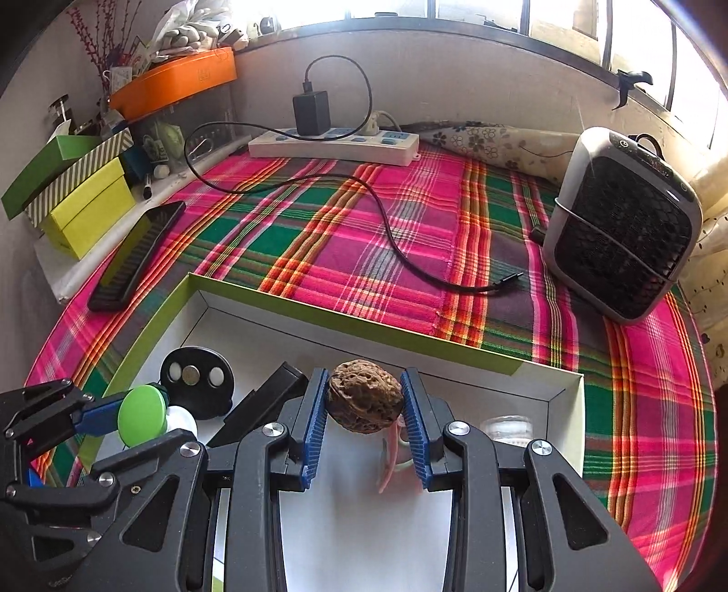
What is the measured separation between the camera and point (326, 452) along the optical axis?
124 millimetres

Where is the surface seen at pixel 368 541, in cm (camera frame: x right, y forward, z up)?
(0.3, 9.5, -10.9)

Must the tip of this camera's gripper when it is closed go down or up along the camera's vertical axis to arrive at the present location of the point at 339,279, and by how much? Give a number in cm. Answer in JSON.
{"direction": "up", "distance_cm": 5.4}

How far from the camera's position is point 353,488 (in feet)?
0.37

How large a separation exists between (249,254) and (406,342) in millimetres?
156

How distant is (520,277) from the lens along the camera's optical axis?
19.4 cm

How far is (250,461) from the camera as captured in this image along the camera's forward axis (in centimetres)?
6.2

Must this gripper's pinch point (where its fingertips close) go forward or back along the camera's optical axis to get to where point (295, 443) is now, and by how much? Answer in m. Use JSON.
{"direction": "back", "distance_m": 0.057}

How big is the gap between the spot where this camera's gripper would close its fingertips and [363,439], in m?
0.03

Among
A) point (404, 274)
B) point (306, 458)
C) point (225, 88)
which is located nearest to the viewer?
point (306, 458)

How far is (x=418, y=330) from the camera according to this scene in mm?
168

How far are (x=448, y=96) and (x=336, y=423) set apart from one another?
44.6 cm

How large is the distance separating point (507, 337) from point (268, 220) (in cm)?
22.7

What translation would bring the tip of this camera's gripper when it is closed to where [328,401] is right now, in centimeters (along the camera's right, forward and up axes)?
(-1.4, -2.5, -0.1)

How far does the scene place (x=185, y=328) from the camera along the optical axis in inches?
6.47

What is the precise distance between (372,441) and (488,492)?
0.275ft

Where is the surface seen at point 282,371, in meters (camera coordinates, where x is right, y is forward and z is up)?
(-0.037, 0.125, -0.031)

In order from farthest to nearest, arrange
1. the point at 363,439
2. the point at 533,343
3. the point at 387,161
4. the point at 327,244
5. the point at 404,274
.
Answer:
the point at 387,161, the point at 327,244, the point at 404,274, the point at 533,343, the point at 363,439

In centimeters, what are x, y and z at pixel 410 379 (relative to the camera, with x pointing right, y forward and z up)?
(1.9, 10.7, -2.9)

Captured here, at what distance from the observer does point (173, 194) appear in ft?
1.13

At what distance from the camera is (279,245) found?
0.22 meters

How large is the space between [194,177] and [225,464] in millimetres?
472

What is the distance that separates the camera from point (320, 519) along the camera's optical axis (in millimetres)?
103

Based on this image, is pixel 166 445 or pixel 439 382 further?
pixel 439 382

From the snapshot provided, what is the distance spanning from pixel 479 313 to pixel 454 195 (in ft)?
0.52

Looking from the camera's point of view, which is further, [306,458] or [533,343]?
[533,343]

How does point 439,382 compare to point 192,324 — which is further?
point 192,324
